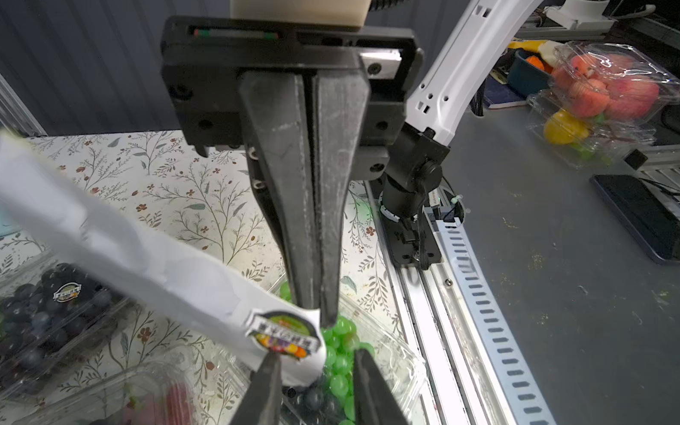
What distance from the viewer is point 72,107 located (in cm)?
58.5

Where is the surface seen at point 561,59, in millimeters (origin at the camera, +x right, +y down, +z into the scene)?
(411, -271, 570)

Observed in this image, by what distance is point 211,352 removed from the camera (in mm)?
334

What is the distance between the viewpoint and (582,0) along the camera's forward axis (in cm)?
96.1

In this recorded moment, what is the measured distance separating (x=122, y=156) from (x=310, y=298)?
62.7cm

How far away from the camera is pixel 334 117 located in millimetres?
96

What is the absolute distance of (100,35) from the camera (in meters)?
0.496

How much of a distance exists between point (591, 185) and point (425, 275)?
1.218 ft

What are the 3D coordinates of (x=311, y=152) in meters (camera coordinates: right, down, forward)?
(-0.010, -0.019, 0.095)

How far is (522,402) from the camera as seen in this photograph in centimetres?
33.5

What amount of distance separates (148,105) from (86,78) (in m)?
0.119

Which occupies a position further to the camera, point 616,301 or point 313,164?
point 616,301

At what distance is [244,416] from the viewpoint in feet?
0.222

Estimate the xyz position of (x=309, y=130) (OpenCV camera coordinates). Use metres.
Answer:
(-0.011, -0.026, 0.097)

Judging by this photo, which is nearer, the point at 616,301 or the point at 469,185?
the point at 616,301

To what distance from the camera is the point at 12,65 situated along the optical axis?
50.8cm

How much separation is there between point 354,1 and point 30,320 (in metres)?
0.423

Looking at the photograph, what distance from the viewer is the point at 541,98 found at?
1.985 ft

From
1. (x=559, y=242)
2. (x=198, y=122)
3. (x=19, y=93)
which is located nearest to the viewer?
(x=198, y=122)

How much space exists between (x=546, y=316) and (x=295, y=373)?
16.33 inches

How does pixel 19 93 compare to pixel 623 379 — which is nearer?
pixel 623 379

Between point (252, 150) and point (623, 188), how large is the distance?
66.5cm

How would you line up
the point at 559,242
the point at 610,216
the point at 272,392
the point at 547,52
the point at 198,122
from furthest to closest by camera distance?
the point at 547,52 > the point at 610,216 > the point at 559,242 > the point at 198,122 > the point at 272,392
